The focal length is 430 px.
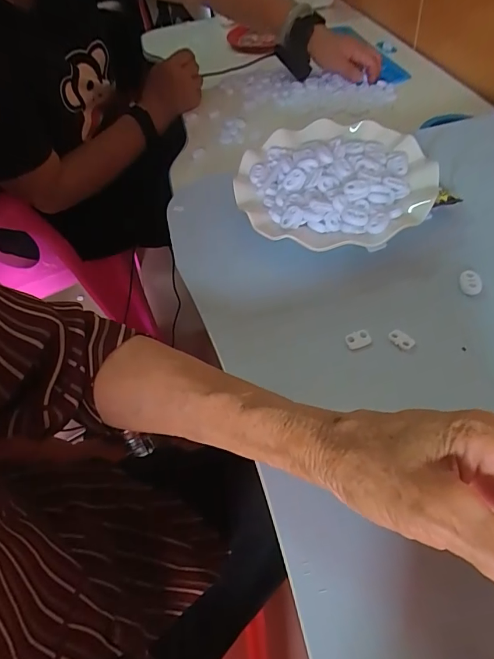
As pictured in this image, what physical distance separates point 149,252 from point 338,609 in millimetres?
1355

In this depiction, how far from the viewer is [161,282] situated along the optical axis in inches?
58.04

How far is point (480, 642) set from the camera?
204 mm

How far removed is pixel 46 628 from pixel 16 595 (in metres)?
0.030

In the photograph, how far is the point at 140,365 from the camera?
0.271 m

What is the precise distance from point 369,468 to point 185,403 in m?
0.119

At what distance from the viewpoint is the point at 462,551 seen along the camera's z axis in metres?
0.158

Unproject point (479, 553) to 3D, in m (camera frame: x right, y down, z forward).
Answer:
(0.084, 0.081, 0.154)

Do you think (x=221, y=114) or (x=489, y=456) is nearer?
(x=489, y=456)

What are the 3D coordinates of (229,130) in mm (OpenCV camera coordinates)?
(-27, -303, 653)

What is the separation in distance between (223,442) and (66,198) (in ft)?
2.010

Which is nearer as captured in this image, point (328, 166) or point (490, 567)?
point (490, 567)

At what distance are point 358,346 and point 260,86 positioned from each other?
0.573 metres

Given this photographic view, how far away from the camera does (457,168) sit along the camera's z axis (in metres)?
0.420

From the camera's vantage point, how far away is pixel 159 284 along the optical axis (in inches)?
58.13

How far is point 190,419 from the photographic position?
0.851 ft

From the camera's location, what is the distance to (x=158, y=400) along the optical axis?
0.878 feet

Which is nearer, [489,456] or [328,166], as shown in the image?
[489,456]

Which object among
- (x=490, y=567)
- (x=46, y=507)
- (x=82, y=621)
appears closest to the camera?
(x=490, y=567)

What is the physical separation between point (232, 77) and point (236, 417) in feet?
2.320

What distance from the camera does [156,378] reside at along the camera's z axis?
266 millimetres

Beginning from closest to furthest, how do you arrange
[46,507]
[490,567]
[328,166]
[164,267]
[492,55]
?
[490,567] → [46,507] → [328,166] → [492,55] → [164,267]

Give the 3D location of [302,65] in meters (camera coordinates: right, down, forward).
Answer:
(0.096, -0.461, 0.745)
